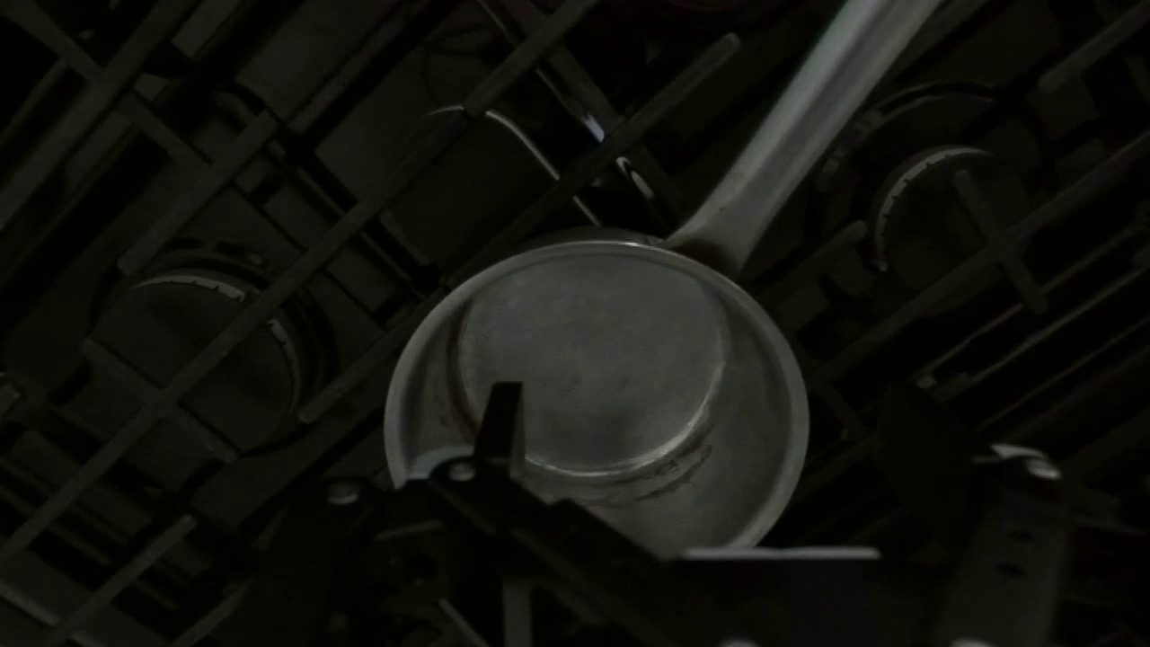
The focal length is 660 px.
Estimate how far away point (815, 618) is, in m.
0.084
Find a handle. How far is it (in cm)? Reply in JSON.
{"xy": [864, 39], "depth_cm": 17.7}
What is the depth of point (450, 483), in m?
0.111
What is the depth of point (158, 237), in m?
0.290
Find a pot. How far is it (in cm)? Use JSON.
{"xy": [613, 320], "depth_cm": 30.3}
